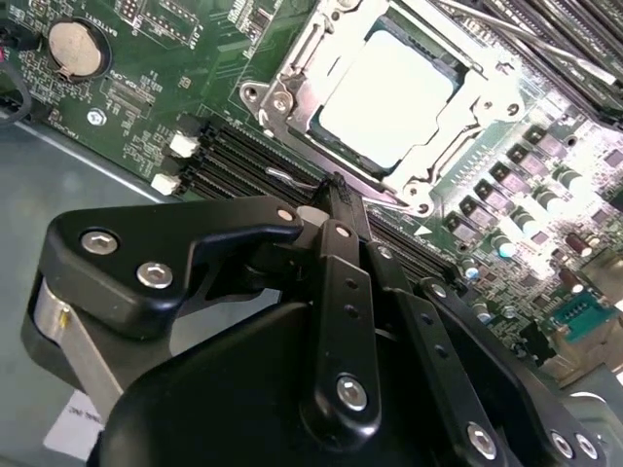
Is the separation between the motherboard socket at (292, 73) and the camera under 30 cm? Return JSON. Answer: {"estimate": true}
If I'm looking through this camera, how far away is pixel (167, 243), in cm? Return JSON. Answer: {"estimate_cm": 8.3}
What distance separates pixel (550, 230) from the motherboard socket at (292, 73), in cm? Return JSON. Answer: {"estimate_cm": 14.4}
